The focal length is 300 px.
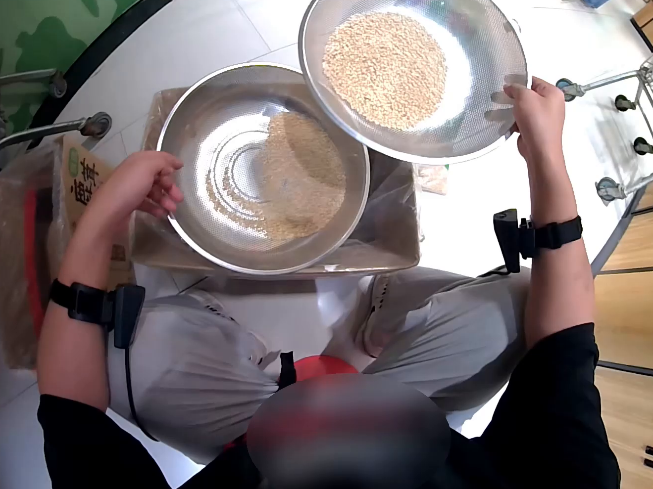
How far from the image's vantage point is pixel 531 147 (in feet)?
0.833

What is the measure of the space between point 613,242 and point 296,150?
4.260 ft

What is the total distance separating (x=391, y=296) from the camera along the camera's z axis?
69.8 cm

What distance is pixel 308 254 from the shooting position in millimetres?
517

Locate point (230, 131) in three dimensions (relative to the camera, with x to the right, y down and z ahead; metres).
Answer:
(-0.183, -0.211, 0.524)

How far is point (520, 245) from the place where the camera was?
284 millimetres

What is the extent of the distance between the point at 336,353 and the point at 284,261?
15.46 inches

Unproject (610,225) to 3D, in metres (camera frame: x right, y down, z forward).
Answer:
(1.314, -0.078, 0.939)

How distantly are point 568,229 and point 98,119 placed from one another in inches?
46.13

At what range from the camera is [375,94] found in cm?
35.4

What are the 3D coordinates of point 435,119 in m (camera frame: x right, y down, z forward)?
(0.144, -0.166, 0.360)

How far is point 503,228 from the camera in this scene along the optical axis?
0.289m

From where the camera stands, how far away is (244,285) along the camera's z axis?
0.784 m

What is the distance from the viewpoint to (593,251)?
890 mm

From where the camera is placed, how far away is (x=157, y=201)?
0.357 metres

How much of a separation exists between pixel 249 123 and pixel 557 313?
23.07 inches
